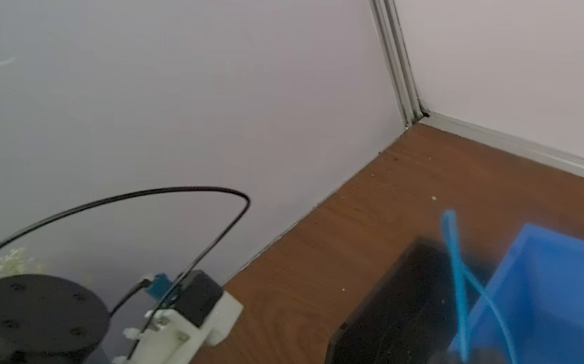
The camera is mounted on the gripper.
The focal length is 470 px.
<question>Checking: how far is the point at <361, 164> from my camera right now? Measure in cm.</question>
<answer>approximately 85.9 cm</answer>
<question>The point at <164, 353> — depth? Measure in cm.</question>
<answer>approximately 37.4 cm</answer>
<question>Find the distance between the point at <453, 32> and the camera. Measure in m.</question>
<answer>approximately 0.666 m</answer>
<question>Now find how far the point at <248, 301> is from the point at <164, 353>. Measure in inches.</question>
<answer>approximately 12.8 in</answer>
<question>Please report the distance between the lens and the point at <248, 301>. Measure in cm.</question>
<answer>approximately 69.5 cm</answer>
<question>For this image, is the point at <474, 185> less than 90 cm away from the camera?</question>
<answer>yes</answer>
